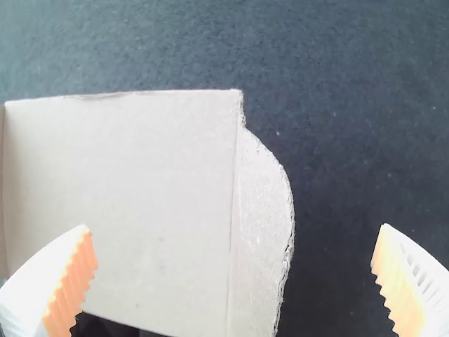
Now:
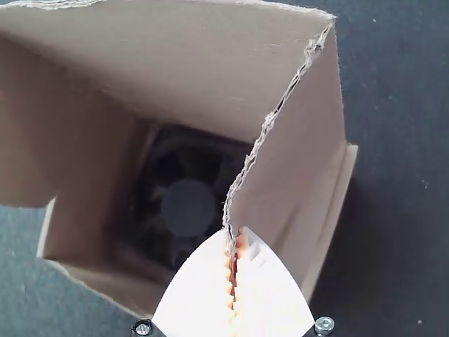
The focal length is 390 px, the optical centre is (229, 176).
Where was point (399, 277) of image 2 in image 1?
out of view
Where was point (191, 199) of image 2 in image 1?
out of view
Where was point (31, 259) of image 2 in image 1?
out of view
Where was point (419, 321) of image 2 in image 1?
out of view
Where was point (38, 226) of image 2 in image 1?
out of view
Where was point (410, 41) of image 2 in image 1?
[322, 151]
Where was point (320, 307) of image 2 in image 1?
out of view
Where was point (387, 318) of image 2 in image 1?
out of view
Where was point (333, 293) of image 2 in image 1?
out of view
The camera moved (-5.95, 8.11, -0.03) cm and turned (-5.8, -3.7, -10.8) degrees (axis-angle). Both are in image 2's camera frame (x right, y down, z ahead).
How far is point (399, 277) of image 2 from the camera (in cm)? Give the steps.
In image 1: out of view, so can't triangulate
Depth ≈ 24.8 cm
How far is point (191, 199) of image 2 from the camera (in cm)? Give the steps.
In image 1: out of view, so can't triangulate
Depth ≈ 27.7 cm
